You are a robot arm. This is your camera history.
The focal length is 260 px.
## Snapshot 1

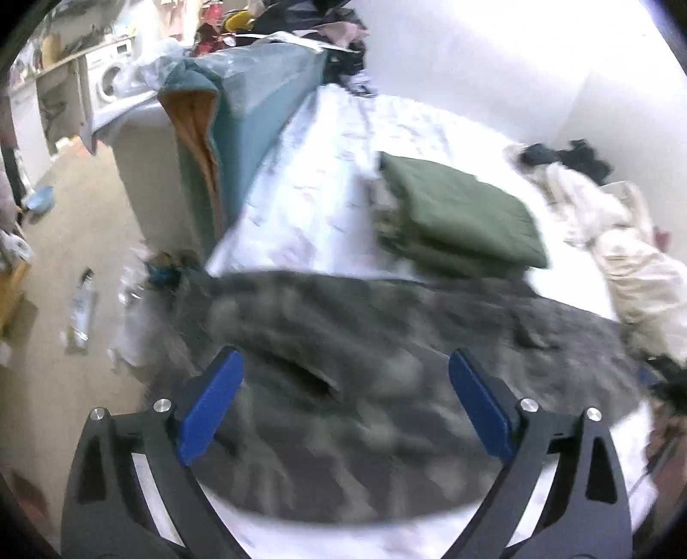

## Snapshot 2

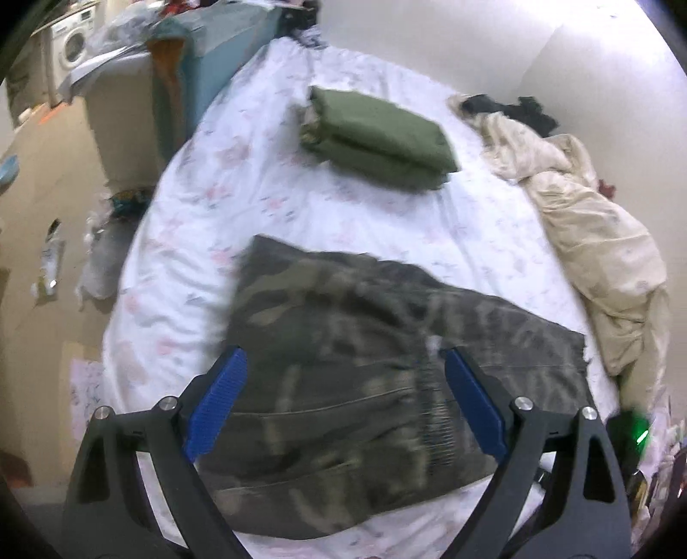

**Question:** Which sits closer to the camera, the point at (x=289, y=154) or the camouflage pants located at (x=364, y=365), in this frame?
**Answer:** the camouflage pants located at (x=364, y=365)

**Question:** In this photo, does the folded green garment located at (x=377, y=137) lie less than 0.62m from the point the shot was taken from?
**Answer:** yes

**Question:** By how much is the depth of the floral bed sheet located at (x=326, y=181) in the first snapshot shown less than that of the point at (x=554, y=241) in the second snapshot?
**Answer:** 0.209m

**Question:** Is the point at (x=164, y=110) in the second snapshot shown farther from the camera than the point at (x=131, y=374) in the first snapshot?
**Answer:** no

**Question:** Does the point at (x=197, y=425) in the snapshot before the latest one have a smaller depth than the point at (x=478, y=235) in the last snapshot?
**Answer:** yes

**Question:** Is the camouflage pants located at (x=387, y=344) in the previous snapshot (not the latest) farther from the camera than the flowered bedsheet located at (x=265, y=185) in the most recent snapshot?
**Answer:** no

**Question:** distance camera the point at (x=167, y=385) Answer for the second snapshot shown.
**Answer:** 0.189m

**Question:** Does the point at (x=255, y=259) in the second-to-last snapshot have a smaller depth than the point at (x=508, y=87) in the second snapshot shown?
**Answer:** yes

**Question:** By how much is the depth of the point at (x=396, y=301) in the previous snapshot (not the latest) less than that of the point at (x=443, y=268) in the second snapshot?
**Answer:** 0.109m

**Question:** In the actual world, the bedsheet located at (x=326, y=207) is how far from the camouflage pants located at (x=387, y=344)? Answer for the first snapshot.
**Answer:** 0.207m

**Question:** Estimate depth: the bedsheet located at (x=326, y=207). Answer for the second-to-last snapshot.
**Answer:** 0.366m

